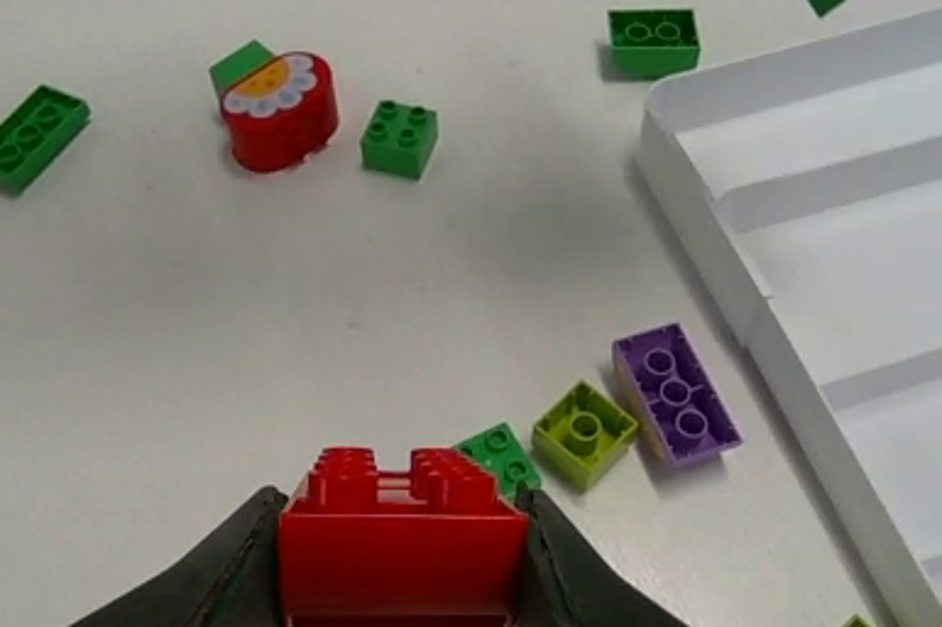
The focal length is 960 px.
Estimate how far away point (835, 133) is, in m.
0.50
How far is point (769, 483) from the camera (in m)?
0.41
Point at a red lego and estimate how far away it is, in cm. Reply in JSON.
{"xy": [382, 552], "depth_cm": 12.7}
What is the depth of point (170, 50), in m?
0.56
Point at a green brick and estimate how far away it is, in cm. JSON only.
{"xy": [40, 128], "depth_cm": 51.1}
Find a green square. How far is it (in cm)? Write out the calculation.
Location: (404, 133)
Edge pixels: (365, 131), (434, 147)
Apparent size = sqrt((434 - 365)**2 + (147 - 131)**2) = 71 px
Real size ~ 3.6 cm
Depth = focal length * real size / apparent size = 960 * 3.6 / 71 = 48.7 cm
